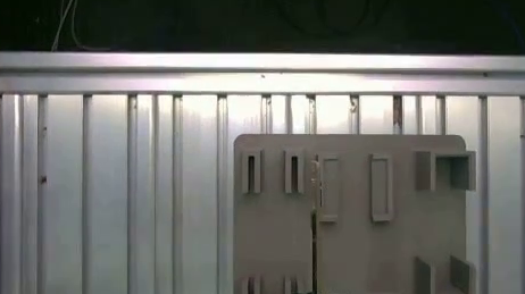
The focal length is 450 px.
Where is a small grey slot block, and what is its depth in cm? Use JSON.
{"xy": [440, 288], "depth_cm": 38.2}
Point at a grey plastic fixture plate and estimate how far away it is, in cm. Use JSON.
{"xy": [391, 194], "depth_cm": 38.9}
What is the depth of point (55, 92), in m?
0.399
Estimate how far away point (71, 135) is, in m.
0.398
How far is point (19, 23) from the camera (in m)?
1.204
